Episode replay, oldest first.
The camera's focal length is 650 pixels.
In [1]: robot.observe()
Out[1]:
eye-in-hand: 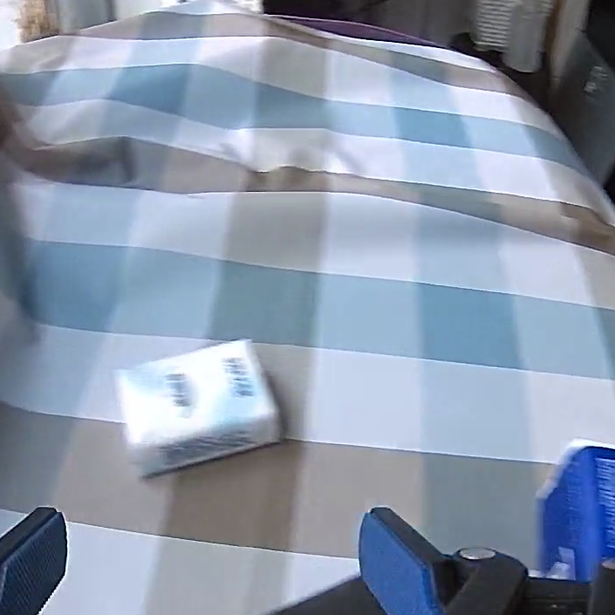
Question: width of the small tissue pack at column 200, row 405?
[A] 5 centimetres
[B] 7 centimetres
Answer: [B] 7 centimetres

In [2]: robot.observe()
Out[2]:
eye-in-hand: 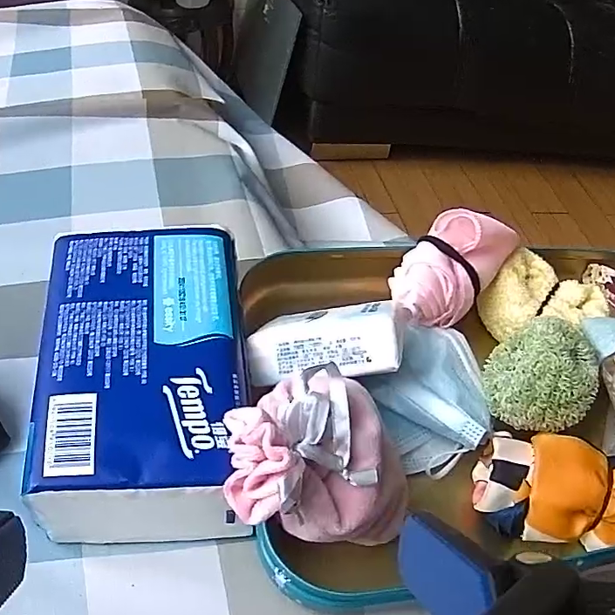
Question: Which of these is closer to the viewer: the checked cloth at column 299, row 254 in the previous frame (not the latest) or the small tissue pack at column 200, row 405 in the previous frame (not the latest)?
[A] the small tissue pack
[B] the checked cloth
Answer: [A] the small tissue pack

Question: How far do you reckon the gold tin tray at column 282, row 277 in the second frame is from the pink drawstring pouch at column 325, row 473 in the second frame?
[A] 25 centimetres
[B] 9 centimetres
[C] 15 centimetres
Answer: [C] 15 centimetres

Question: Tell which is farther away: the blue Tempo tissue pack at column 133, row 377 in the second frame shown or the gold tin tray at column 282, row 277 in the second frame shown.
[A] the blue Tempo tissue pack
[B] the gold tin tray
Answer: [B] the gold tin tray

